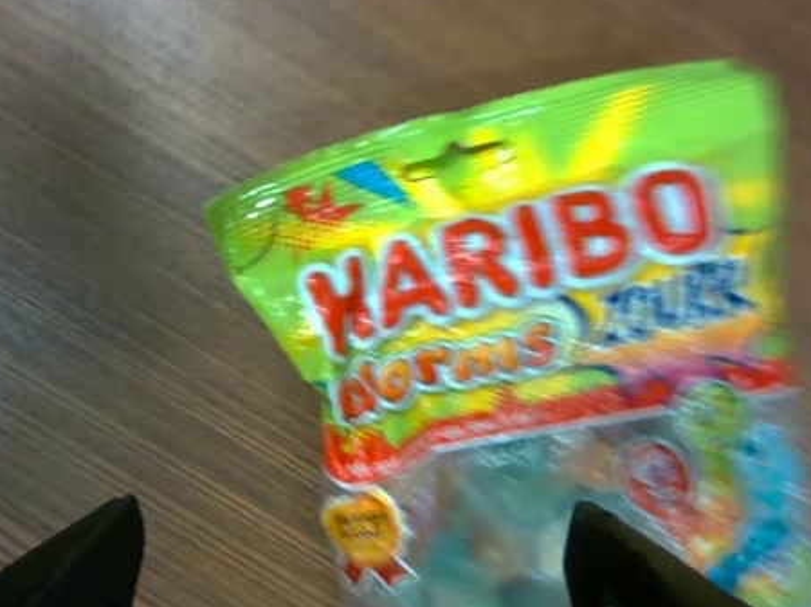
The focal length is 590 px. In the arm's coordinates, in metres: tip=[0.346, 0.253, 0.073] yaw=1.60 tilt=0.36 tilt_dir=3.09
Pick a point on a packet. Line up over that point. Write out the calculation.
Packet: pixel (505, 262)
Going straight down, the gripper lands at: (347, 429)
Error right in the image ~ 0.039 m
Error up in the image ~ 0.044 m
Image right, in the arm's axes = (cos(yaw), sin(yaw)) = (cos(1.60), sin(1.60)) = (-0.029, 1.000)
Image up, in the arm's axes = (-sin(yaw), cos(yaw)) = (-1.000, -0.029)
Move = error right * image right + error up * image up = 0.039 * (-0.029, 1.000) + 0.044 * (-1.000, -0.029) = (-0.045, 0.038) m
Goal = tip + move = (0.346, 0.253) + (-0.045, 0.038) = (0.301, 0.291) m
Distance to move = sqrt((-0.045)**2 + 0.038**2) = 0.059 m
Already lined up (within 0.02 m)? 0.059 >= 0.02, so no
